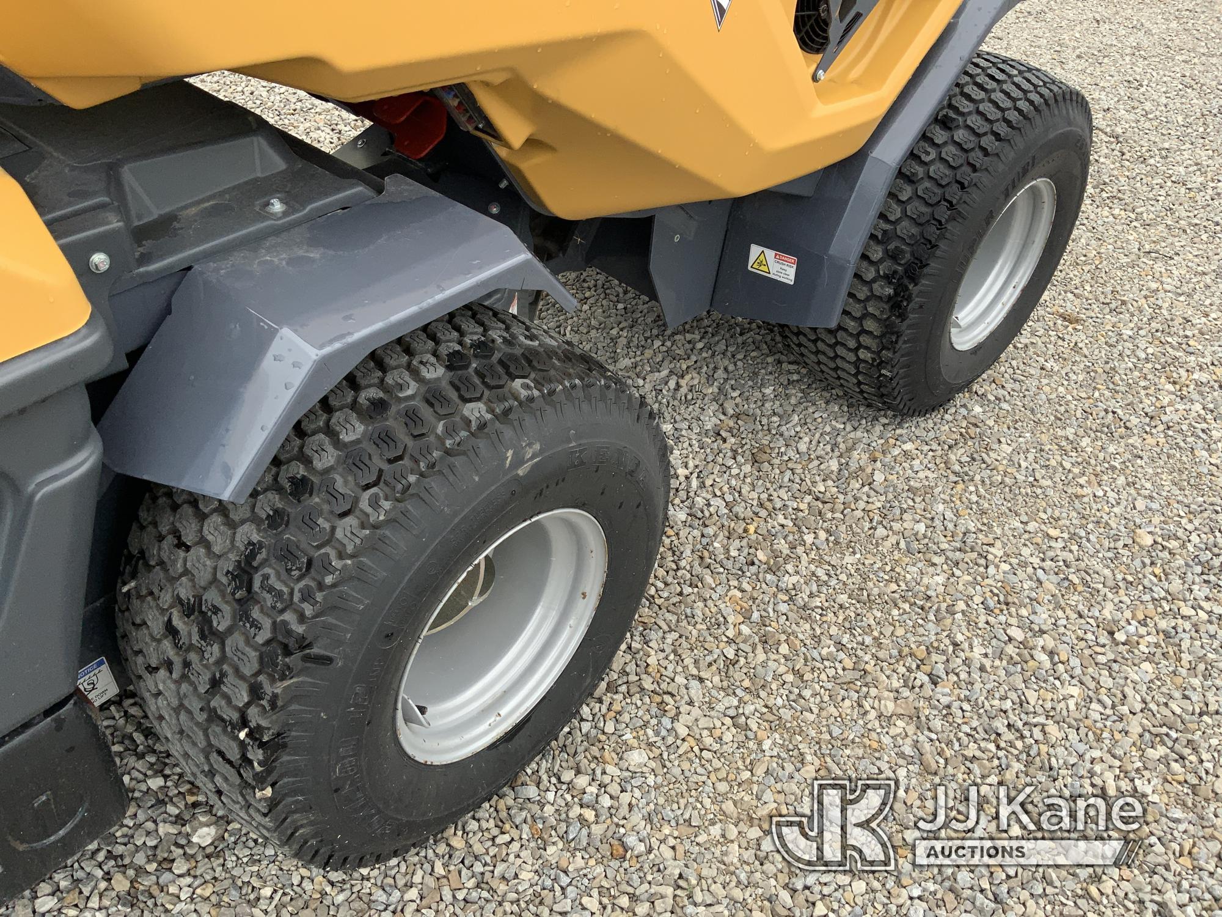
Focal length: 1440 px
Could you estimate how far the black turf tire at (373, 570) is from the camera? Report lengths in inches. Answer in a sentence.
The black turf tire at (373, 570) has a depth from the camera of 56.1 in.
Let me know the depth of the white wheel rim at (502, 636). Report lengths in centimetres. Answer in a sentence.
From where the picture was taken, the white wheel rim at (502, 636) is about 177.8 cm away.
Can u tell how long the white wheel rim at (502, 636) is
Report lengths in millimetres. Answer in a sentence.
Lengthwise, the white wheel rim at (502, 636) comes in at around 367 mm.
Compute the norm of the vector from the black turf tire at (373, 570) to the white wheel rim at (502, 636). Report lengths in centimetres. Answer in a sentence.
Measured in 3D, the distance from the black turf tire at (373, 570) to the white wheel rim at (502, 636) is 38.4 cm.
